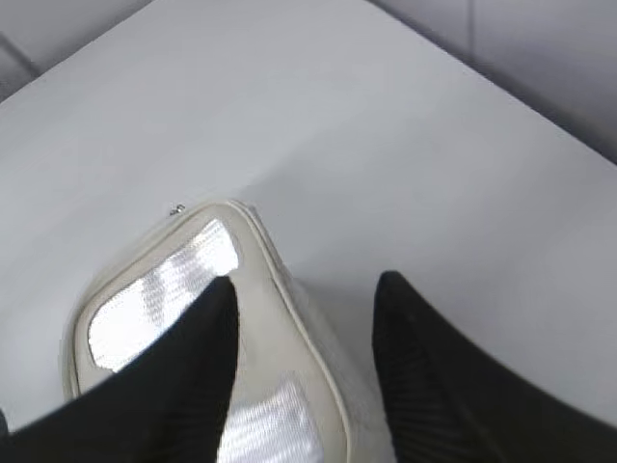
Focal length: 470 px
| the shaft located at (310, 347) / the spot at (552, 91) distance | not found |
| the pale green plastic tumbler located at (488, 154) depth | pale green plastic tumbler not found |
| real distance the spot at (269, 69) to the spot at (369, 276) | 28.0 cm |
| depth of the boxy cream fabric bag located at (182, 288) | 30.8 cm |
